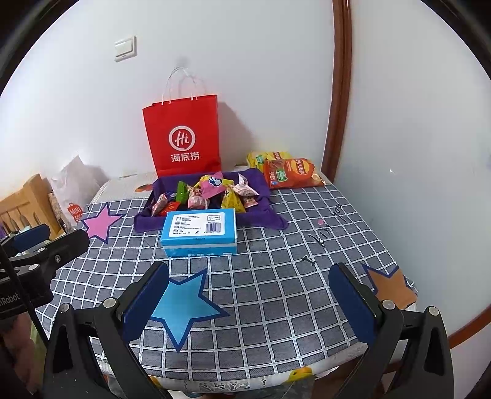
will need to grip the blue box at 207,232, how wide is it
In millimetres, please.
98
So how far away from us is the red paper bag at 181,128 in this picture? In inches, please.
19.8
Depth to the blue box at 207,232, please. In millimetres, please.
361
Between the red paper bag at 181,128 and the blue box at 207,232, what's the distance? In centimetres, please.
34.1
